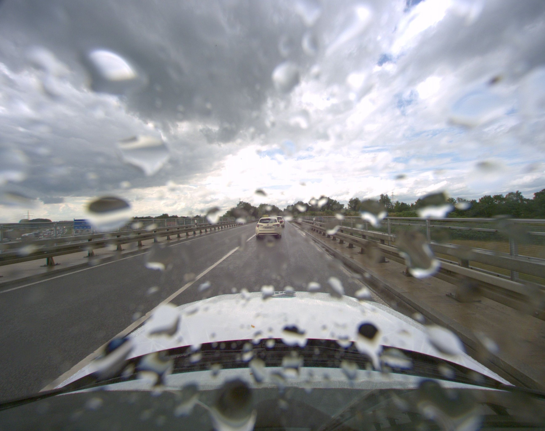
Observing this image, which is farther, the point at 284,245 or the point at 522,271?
the point at 522,271

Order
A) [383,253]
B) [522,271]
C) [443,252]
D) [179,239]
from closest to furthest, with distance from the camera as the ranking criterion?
[443,252] < [383,253] < [179,239] < [522,271]

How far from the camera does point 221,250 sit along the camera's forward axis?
9.16 meters

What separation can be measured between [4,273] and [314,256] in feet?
29.3

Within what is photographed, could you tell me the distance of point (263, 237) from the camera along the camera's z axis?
1408cm

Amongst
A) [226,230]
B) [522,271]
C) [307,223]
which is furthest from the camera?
[522,271]

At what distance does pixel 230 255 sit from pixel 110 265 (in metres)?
3.83

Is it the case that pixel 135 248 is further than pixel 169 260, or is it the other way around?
pixel 135 248

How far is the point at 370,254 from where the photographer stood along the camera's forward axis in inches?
276

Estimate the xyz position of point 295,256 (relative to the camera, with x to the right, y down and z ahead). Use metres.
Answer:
(0.70, 1.52, 7.45)

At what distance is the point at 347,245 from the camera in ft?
30.9

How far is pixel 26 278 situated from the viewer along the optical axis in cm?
511

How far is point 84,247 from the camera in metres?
7.22

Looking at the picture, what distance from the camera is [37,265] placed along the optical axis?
6.50 m

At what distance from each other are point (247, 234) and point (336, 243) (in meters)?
8.81

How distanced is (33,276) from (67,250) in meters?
1.55

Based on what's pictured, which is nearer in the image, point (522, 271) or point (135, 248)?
point (135, 248)

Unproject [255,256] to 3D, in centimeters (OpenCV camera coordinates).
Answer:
(-79, 156, 769)

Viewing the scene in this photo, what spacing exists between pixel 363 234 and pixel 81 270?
886 centimetres

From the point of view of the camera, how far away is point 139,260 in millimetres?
7217

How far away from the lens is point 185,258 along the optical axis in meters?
7.51

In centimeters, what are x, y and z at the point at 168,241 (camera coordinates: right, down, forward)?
(-640, 160, 1212)

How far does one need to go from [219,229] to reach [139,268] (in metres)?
17.8
